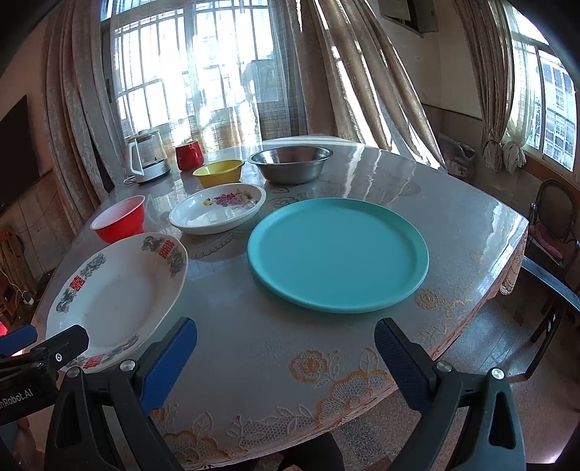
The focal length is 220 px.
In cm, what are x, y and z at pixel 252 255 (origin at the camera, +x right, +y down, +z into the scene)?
(-3.5, 0.2, 23.6)

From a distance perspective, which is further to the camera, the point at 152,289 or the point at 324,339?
the point at 152,289

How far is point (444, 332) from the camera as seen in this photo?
0.15m

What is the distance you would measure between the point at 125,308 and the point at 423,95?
2555 mm

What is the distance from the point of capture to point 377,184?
1.324ft

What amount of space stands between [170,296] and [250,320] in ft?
0.24

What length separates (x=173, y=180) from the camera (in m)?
0.58

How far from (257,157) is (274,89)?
905 mm

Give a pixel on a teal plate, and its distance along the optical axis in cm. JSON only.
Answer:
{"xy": [336, 253], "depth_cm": 24.2}

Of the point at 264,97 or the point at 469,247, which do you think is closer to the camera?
the point at 469,247

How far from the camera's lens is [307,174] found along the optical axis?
0.40 metres

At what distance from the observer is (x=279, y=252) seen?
250 millimetres

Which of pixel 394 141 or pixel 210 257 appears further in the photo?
pixel 394 141

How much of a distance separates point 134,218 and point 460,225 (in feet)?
1.70

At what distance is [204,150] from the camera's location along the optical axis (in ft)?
3.51

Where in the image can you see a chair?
(551, 232)

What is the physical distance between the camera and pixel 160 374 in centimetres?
6.7

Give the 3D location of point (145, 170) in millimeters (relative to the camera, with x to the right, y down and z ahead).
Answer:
(-450, -267, 585)

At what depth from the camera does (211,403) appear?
0.410ft
